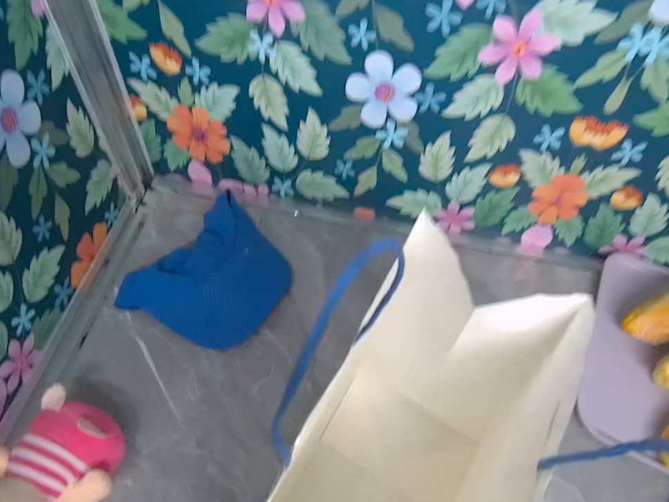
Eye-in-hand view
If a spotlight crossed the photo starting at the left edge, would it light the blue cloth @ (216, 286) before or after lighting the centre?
Before.
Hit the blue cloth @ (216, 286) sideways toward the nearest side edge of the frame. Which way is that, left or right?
Left.
